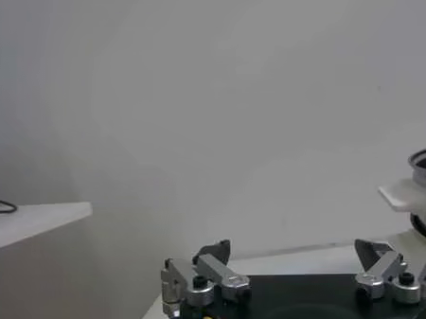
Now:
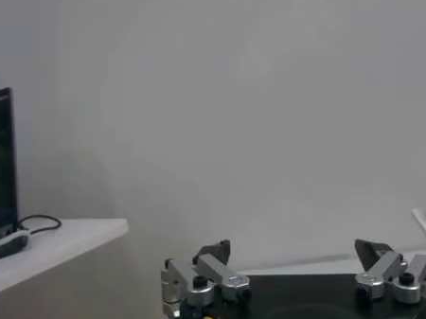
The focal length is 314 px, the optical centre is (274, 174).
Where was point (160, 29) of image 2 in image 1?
[132, 13]
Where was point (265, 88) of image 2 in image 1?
[239, 76]
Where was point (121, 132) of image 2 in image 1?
[88, 117]
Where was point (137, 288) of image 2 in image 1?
[102, 282]
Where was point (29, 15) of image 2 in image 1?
out of view
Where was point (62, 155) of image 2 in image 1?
[21, 141]
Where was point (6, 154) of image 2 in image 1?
out of view
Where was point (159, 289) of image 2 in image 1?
[125, 283]
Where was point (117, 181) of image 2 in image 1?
[83, 169]
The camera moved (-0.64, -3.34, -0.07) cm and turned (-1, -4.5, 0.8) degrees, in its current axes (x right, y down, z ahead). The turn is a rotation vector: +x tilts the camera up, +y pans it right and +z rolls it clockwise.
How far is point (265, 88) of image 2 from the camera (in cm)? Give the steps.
In image 1: (239, 76)
Lens distortion: small
Without the rotation = (239, 76) rotated by (1, 4.5, -0.8) degrees = (262, 71)
Shift in y = 71 - 88 = -17 px
Pixels from centre = 71 - 174 = -103 px
Depth = (focal length * move down - pixels from centre * move ahead) / shift = (314 * (-3.34) - (-103) * (-0.07)) / (-17) = (-1048.76 - 7.21) / (-17) = -1055.97 / (-17) = 62.1 cm
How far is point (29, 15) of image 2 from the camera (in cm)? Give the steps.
In image 1: out of view, so can't triangulate
Depth by eye ≈ 64.6 cm
